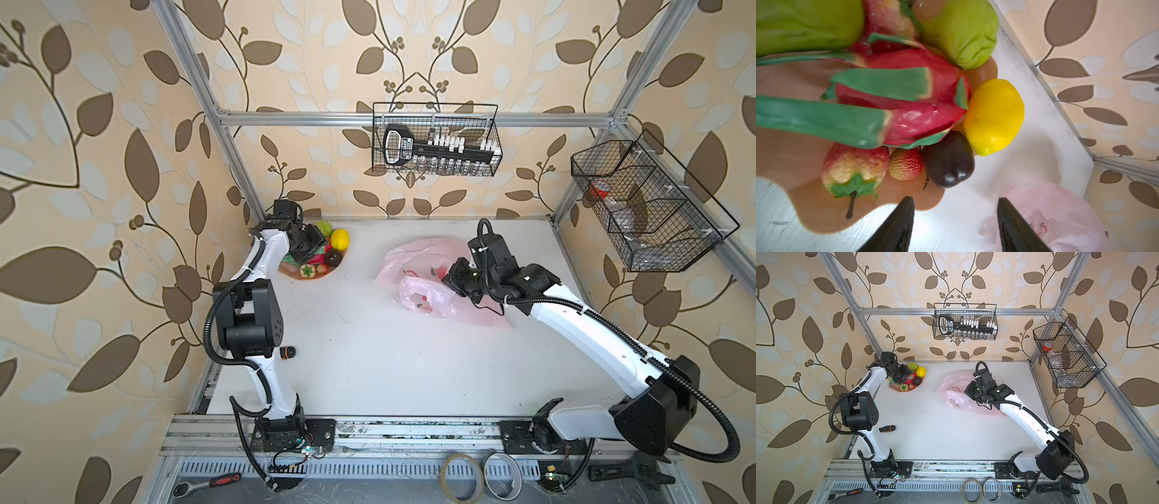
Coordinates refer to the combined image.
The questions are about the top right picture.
1. What's the distance between the red-and-yellow fruit at (x=854, y=163) and the strawberry at (x=905, y=163) (mm)? A rough figure will do.
I'd say 47 mm.
2. How far does the camera sit from the red-and-yellow fruit at (x=854, y=163) (mm)? A rough figure will do.
115 mm or so.
3. Are the camera and the lemon at (x=995, y=117) more than 340 mm apart?
No.
